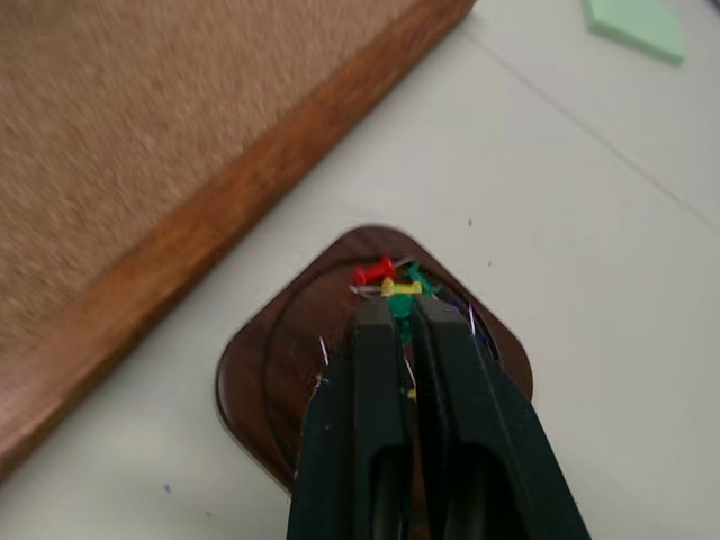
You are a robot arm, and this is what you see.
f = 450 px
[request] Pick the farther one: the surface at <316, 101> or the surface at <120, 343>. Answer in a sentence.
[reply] In this photo, of the surface at <316, 101> and the surface at <120, 343>, the more distant one is the surface at <316, 101>.
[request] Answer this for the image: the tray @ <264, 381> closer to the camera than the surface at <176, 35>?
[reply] yes
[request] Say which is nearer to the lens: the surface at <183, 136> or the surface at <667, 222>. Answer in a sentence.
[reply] Checking the surface at <183, 136> against the surface at <667, 222>, the one with less depth is the surface at <183, 136>.
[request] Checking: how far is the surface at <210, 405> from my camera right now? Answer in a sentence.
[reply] The camera sees the surface at <210, 405> at a depth of 13.2 centimetres.
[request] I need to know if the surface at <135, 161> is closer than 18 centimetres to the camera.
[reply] yes
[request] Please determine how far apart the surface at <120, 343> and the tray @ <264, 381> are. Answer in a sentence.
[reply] The vector from the surface at <120, 343> to the tray @ <264, 381> has a length of 4.0 centimetres.
